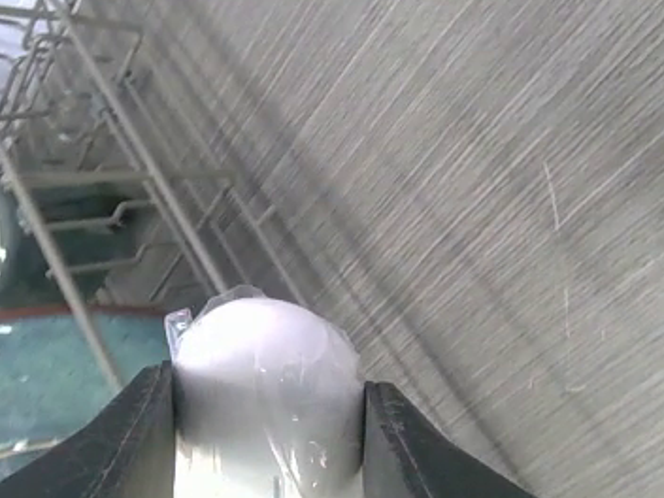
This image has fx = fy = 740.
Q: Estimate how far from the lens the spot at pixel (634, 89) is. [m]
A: Roughly 0.289m.
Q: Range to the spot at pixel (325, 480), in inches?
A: The depth is 5.6in.
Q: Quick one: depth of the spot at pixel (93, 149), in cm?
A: I'd estimate 47.6cm.
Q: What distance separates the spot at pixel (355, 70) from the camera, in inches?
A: Looks like 14.4in.
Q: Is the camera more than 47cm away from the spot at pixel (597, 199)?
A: no
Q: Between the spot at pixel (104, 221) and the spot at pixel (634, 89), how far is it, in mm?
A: Estimated: 283mm.
